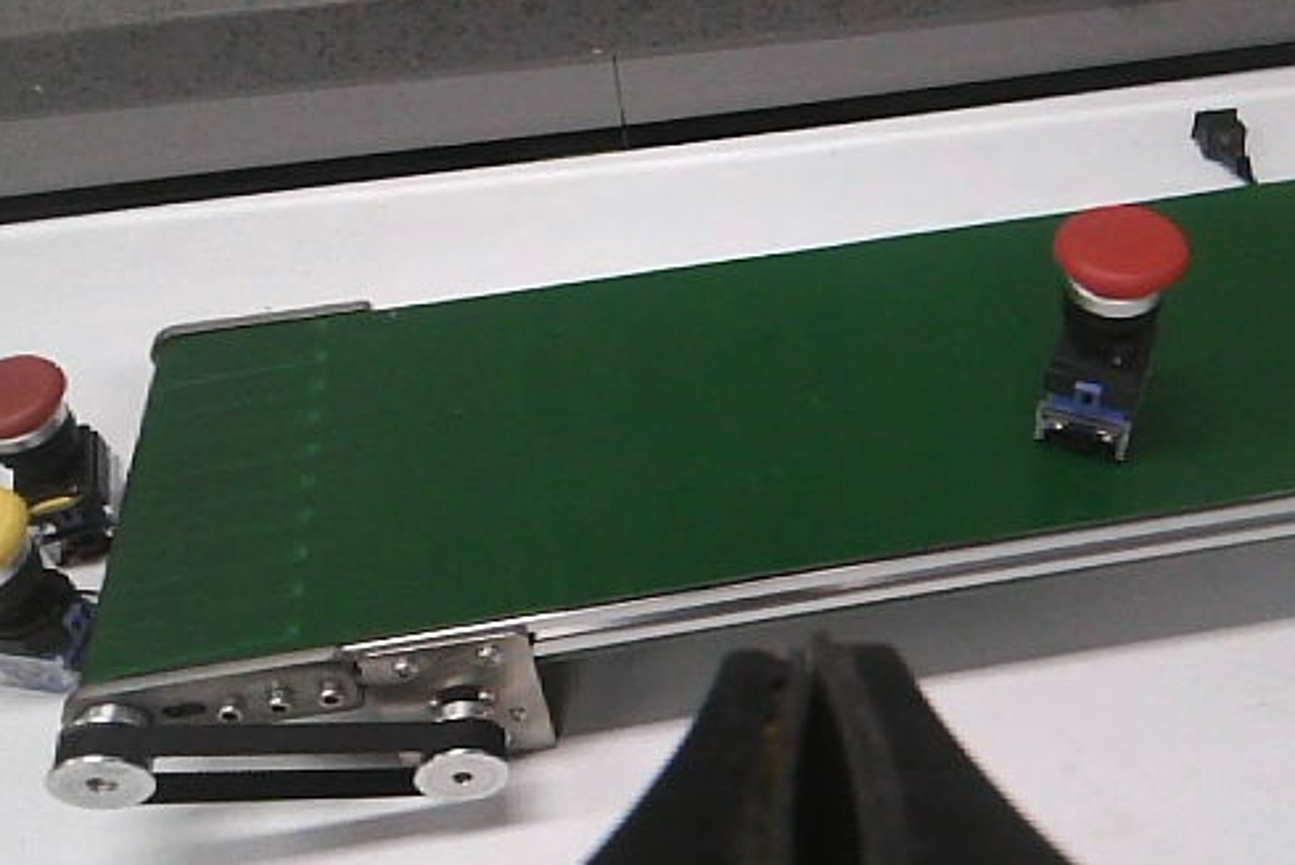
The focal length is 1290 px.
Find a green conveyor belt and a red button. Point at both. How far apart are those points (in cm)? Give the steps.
Green conveyor belt: pixel (675, 429), depth ≈ 43.3 cm
Red button: pixel (1127, 255), depth ≈ 37.5 cm
Gap across the image ≈ 14.5 cm
Depth gap = 43.3 − 37.5 = 5.8 cm
Total distance = √(gap across the image² + depth gap²) = √(14.5² + 5.8²) = 15.6 cm
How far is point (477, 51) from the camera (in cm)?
60.5
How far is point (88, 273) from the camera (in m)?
0.604
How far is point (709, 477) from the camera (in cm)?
41.9
